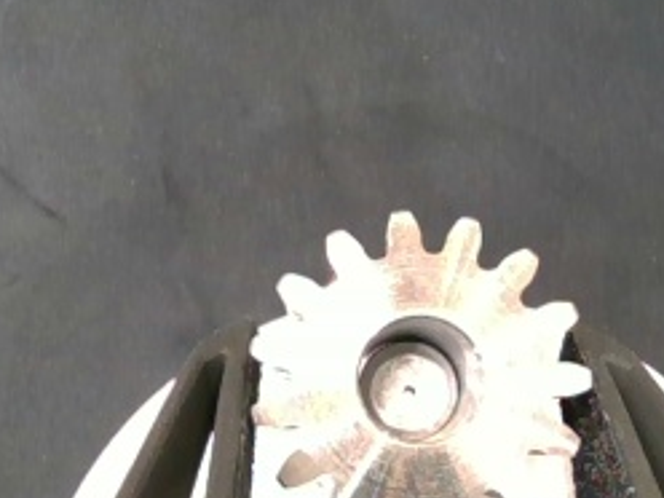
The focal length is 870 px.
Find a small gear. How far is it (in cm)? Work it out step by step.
Location: (421, 381)
Endpoints: (262, 387), (588, 374)
Span in the image = √((588 - 262)² + (387 - 374)²) = 326 px
Real span ≈ 4.0 cm
Distance from the camera = focal length · real span / span in the image = 870 · 4.0 / 326 = 10.7 cm
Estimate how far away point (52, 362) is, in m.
0.157
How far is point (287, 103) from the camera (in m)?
0.157
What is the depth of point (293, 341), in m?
0.108
